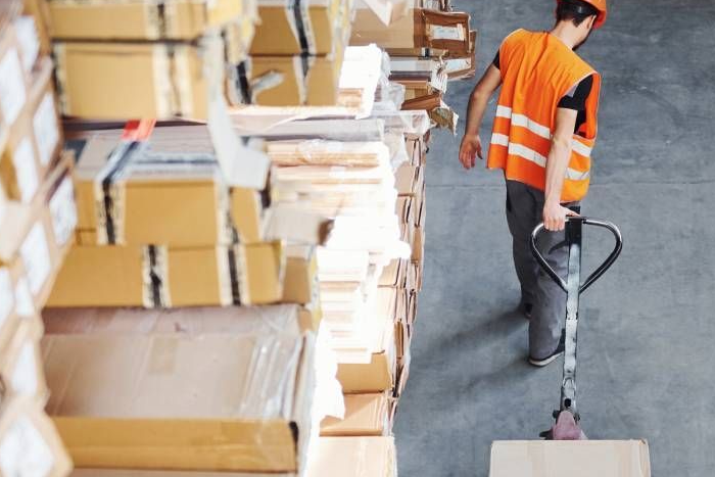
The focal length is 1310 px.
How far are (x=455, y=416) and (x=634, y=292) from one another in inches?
57.1

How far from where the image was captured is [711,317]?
6932mm

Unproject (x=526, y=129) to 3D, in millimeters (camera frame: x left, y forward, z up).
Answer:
(-825, 6374, 532)

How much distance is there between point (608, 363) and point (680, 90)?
136 inches

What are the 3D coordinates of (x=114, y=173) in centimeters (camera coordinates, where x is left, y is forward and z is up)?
(41, 221, 11)

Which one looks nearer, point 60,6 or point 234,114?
point 60,6

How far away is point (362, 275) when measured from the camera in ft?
14.1

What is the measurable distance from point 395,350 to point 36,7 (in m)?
4.04

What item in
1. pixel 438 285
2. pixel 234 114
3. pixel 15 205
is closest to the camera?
pixel 15 205

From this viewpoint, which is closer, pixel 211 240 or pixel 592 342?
pixel 211 240

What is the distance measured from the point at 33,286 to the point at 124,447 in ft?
1.64

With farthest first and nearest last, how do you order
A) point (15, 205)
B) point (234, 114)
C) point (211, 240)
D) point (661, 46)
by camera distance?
point (661, 46), point (234, 114), point (211, 240), point (15, 205)

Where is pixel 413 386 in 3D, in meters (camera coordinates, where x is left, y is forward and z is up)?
(-0.28, 6.58, -0.75)

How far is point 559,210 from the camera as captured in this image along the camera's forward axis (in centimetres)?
623

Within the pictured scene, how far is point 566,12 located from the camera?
620cm

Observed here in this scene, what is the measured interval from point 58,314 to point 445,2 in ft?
21.6

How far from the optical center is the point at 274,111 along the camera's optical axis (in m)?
4.28

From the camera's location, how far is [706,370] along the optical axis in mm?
6526

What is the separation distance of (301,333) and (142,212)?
0.40 meters

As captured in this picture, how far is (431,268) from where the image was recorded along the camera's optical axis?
24.8ft

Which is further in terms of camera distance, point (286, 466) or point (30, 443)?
point (286, 466)

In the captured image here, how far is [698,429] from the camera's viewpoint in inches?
241

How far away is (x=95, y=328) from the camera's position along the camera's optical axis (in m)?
2.45
